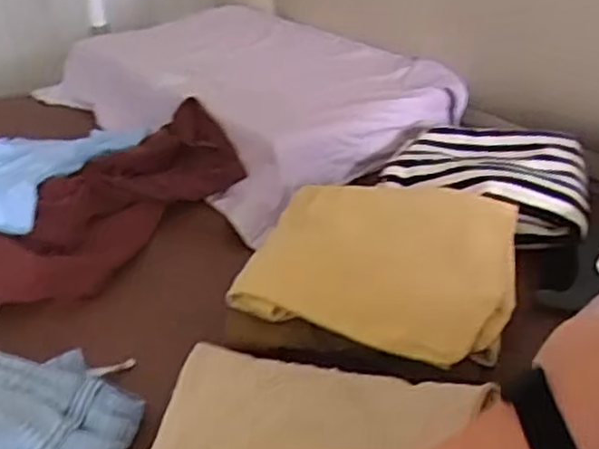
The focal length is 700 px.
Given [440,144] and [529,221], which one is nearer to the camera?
[529,221]

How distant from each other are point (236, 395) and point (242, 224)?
0.320 metres

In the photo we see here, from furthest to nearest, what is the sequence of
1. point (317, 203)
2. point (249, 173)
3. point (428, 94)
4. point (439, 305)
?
point (428, 94) → point (249, 173) → point (317, 203) → point (439, 305)

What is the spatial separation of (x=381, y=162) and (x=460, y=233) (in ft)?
0.871

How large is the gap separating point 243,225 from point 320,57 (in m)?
0.462

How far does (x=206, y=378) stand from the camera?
593mm

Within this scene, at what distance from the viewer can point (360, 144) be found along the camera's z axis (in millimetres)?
972

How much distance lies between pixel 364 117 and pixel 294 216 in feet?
1.025

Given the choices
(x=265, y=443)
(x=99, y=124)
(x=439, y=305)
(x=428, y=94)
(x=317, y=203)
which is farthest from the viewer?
(x=99, y=124)

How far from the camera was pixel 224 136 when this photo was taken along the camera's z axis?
952 mm

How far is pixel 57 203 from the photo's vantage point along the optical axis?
83.1 cm

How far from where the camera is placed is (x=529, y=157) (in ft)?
2.904

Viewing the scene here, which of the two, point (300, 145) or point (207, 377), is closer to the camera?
point (207, 377)

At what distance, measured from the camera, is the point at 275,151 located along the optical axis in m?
0.921

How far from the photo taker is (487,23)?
3.014 feet

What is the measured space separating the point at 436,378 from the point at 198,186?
44.0 centimetres

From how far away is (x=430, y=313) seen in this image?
665 mm

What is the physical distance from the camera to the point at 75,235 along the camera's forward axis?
2.732 ft

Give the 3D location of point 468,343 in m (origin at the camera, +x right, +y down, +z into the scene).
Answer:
(0.148, 0.105, 0.635)

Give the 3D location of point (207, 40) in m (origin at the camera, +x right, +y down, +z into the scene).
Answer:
(-0.171, -0.340, 1.283)

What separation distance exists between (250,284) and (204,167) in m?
0.314

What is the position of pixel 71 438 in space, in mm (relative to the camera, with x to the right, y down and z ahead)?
(-180, 169, 542)
